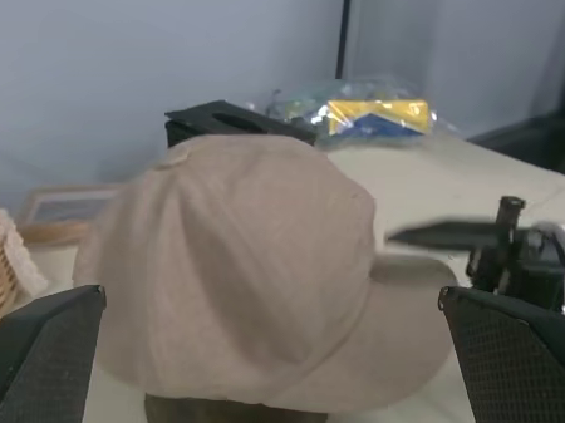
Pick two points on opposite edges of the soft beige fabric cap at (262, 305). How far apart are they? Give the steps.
True size ≈ 16.0 cm
Edge pixels: (253, 402), (279, 137)
Size in the image = √((279 − 253)² + (402 − 137)²) = 266 px
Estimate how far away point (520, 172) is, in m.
0.776
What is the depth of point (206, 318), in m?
0.265
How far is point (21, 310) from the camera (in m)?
0.082
